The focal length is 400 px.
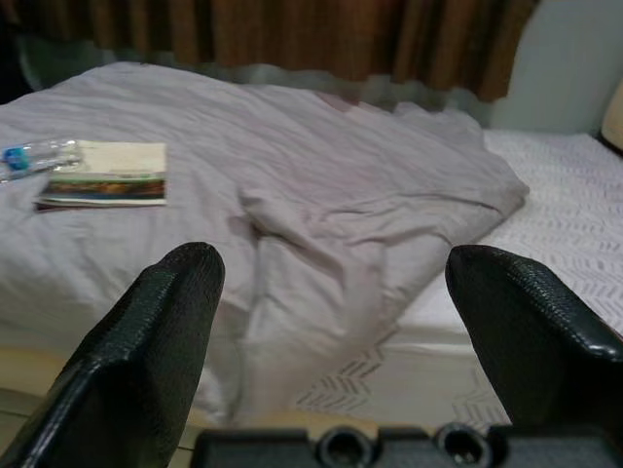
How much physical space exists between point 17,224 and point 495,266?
694mm

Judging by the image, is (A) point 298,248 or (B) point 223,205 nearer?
(A) point 298,248

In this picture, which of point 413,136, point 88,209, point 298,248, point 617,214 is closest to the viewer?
point 298,248

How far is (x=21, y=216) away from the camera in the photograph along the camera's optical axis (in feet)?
1.96

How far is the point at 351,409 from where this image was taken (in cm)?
60.2

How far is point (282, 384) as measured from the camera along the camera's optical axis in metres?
0.46

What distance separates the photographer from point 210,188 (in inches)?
28.57

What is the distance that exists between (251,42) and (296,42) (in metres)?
0.15

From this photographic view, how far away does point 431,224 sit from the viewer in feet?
2.06

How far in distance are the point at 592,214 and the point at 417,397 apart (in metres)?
0.58

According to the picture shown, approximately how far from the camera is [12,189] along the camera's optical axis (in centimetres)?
64.6

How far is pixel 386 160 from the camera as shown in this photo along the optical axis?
95.0cm

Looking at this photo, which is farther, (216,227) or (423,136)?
(423,136)

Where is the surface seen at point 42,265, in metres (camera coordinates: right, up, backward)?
(-0.378, -0.049, -0.546)

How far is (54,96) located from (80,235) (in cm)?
68.1

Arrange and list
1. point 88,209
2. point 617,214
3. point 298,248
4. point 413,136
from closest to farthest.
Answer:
point 298,248
point 88,209
point 617,214
point 413,136

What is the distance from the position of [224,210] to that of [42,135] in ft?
1.60

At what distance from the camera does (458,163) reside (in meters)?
0.93

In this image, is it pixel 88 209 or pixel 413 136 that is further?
pixel 413 136

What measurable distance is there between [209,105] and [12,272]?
0.71 metres

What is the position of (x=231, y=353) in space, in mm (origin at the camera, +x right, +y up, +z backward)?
(-113, -170, -545)

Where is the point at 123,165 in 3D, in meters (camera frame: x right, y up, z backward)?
(-0.372, 0.128, -0.768)

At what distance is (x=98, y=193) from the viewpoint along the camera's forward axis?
669mm
